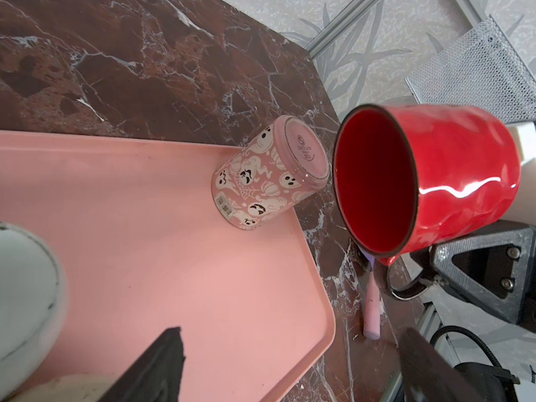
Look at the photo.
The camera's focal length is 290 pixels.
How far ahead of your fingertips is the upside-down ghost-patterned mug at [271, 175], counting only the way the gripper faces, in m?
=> 0.197 m.
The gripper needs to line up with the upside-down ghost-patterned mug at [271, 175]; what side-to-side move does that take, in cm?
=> 2.2 cm left.
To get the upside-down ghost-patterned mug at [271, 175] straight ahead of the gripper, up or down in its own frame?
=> Down.
